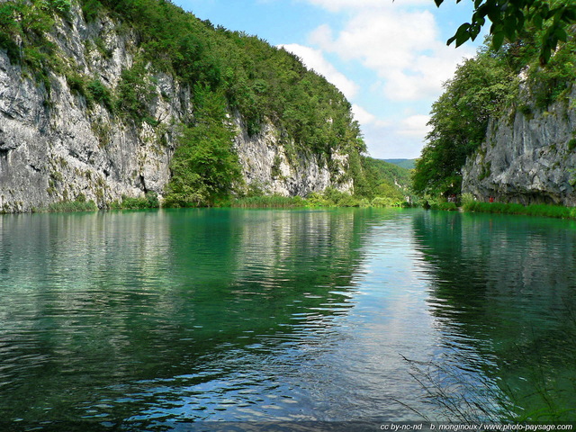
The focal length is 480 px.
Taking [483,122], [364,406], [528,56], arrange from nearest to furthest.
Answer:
[364,406] < [528,56] < [483,122]

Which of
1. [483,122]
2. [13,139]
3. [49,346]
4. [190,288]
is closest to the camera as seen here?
[49,346]

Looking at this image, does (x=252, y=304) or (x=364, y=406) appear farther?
(x=252, y=304)

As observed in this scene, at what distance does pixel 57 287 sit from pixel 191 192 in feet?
202

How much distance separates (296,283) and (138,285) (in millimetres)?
3574

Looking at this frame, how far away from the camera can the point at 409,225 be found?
3362 centimetres

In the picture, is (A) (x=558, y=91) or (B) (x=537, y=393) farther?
(A) (x=558, y=91)

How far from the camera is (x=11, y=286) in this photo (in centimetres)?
1027

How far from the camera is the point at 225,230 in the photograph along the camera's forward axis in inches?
1036

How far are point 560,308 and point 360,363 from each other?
4.97 m

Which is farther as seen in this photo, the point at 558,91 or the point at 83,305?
the point at 558,91

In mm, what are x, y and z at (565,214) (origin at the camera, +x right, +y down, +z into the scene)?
(21483, -104, 37000)

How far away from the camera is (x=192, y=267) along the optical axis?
1327cm

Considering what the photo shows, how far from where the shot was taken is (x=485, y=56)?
5741 cm

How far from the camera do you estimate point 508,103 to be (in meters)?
50.8

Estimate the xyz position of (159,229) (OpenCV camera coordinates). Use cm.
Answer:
(-708, 72, 2639)

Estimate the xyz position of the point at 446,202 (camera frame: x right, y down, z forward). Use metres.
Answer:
(22.11, -1.82, 66.56)

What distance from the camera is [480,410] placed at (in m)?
4.42

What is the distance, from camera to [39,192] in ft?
144

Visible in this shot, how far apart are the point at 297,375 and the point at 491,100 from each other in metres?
58.7

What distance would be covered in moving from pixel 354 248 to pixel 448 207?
1976 inches

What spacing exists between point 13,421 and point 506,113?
182 feet

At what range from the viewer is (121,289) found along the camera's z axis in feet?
33.7
